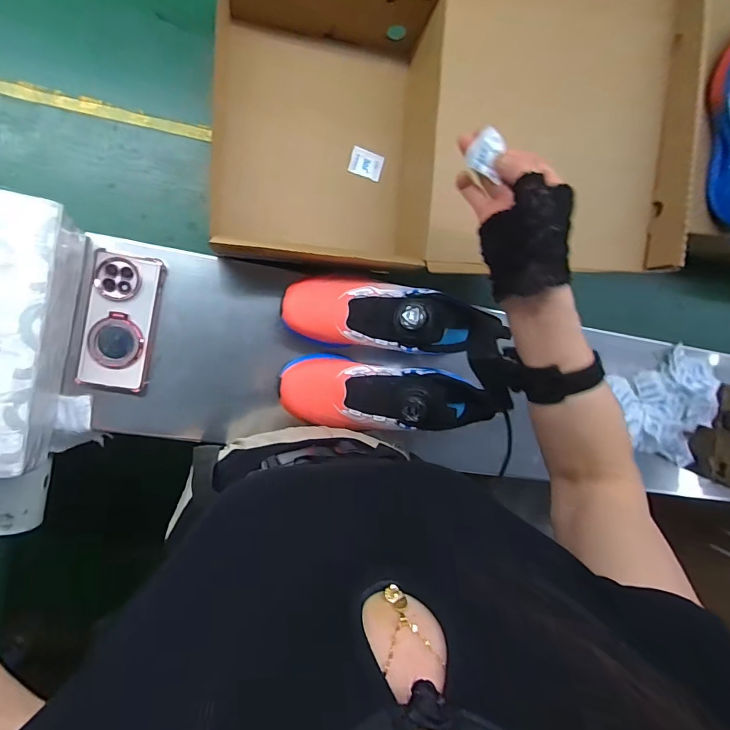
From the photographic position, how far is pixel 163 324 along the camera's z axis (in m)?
0.505

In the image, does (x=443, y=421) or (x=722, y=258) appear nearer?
(x=443, y=421)

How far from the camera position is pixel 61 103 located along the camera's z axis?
0.494m

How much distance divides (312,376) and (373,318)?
3.92 inches

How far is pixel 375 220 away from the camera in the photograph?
0.599 metres

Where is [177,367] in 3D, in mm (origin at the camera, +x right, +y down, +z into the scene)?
(-243, 2, 531)

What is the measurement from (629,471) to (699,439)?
49.0 cm

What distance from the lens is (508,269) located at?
14.14 inches

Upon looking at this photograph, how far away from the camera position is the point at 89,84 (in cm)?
53.0

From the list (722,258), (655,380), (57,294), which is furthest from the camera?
(722,258)

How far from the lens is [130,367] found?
0.496 m

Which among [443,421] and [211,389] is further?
[211,389]

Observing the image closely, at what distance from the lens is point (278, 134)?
55.4 cm

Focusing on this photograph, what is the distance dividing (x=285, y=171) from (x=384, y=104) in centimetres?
16.5

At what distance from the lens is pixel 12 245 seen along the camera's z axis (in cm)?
39.8

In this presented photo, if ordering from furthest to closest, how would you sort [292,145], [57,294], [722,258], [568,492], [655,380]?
1. [722,258]
2. [655,380]
3. [292,145]
4. [57,294]
5. [568,492]

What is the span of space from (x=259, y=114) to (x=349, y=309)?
291 millimetres

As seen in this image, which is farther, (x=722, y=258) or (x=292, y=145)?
(x=722, y=258)

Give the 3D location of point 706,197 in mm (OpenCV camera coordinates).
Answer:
(444, -221, 581)

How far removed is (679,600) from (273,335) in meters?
0.452

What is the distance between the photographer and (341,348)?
0.591 meters

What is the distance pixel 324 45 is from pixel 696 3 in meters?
0.413

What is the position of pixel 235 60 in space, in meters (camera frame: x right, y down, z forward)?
(-0.166, -0.385, 0.517)
